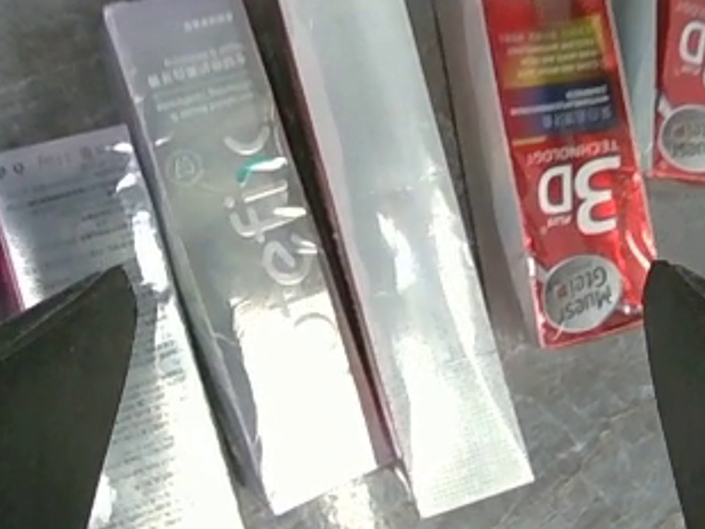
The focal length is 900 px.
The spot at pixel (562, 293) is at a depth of 327mm.
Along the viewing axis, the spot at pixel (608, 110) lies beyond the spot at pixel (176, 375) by 48mm.
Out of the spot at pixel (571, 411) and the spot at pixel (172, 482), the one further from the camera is the spot at pixel (571, 411).
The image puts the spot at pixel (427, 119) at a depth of 282mm.
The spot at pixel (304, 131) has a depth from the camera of 302mm.
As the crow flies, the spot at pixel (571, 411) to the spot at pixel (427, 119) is 151mm.
